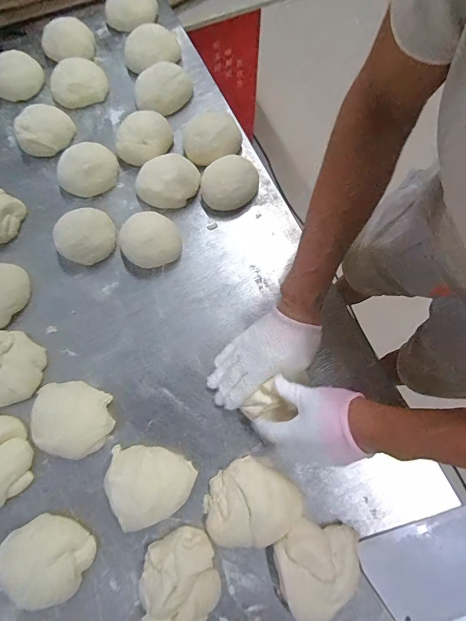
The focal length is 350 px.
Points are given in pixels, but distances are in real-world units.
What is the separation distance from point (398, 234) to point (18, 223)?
2.178 feet

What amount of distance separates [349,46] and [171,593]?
4.812 feet

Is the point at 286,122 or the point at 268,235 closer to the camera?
the point at 268,235

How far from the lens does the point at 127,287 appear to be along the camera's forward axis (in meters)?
0.557

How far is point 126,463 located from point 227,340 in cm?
22.1

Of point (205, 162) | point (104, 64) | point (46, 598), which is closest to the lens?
point (46, 598)

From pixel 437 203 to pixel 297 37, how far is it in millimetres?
866

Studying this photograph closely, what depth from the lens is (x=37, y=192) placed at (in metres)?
0.620

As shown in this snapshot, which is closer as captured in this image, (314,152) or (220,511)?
(220,511)

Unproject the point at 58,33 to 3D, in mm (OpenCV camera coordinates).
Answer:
(-334, -532, 666)

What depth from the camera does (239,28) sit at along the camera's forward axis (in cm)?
101.6

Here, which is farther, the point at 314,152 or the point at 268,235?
the point at 314,152

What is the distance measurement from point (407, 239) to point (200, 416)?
46.7cm

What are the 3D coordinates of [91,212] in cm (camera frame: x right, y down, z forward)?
(-23.5, -16.2, 57.7)

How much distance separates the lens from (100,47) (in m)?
0.691

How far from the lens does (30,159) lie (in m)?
0.634

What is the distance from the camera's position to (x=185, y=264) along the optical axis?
0.566 meters

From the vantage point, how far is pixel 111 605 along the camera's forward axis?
45.1 centimetres

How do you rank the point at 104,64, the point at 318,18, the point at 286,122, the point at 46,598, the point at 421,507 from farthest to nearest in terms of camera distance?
the point at 286,122
the point at 318,18
the point at 104,64
the point at 421,507
the point at 46,598

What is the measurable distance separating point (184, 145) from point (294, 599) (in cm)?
65.8

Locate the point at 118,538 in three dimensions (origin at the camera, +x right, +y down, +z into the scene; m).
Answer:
(-0.154, 0.307, 0.467)

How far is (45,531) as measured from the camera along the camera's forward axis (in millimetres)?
460

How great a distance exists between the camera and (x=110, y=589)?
454 millimetres
